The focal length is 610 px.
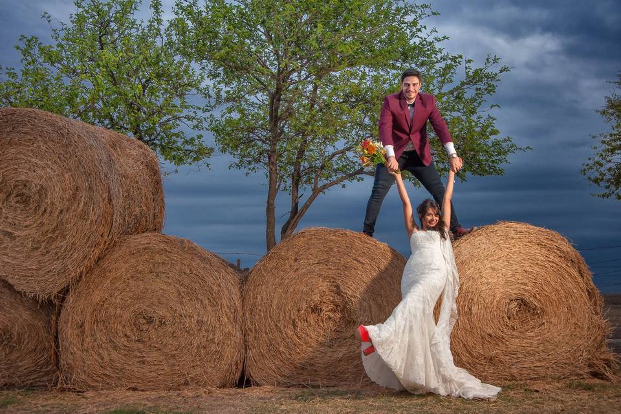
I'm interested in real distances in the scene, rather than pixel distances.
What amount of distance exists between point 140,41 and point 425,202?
39.2ft

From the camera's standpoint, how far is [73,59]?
15203mm

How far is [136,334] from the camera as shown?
598 centimetres

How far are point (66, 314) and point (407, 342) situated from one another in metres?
3.30

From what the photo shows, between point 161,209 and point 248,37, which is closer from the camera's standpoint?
point 161,209

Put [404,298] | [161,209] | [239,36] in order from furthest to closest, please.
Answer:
[239,36] > [161,209] > [404,298]

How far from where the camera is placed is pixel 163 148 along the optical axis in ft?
49.0

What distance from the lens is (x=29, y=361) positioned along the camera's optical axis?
6.30m

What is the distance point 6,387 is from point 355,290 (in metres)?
3.70

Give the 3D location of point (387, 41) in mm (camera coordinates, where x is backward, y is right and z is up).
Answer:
(-15719, 1982, 4239)

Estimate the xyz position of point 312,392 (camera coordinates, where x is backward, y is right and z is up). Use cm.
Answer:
(-562, 1, -170)

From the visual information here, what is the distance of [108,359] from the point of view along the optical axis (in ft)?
19.6

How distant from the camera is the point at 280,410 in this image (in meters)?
4.88

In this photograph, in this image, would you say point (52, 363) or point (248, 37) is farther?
point (248, 37)

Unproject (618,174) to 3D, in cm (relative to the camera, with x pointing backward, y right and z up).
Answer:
(-1958, 982, 104)

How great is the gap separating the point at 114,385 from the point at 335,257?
249 centimetres

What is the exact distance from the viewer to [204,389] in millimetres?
5840

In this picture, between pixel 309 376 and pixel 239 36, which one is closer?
pixel 309 376

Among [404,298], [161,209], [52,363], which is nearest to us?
[404,298]

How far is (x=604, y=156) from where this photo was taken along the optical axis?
19.9 m

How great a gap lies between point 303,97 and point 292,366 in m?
9.80

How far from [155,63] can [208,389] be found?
10207 millimetres

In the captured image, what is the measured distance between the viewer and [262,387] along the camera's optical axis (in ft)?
19.4
